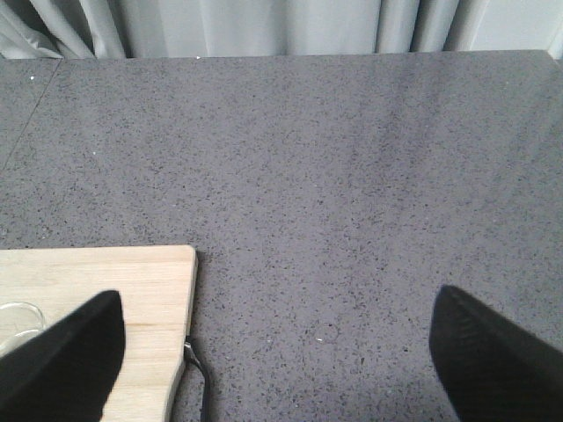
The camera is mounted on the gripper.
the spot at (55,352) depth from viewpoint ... 0.08 metres.
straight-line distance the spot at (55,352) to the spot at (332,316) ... 0.29 metres.
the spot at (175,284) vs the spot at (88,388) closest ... The spot at (88,388).
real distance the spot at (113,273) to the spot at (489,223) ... 0.34 metres.
